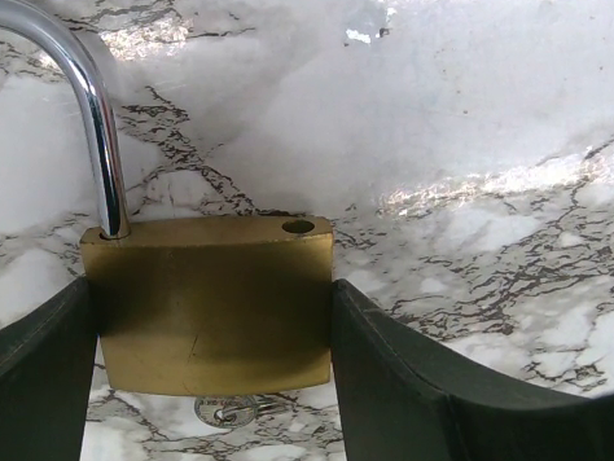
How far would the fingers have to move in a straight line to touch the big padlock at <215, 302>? Approximately 1.2 centimetres.
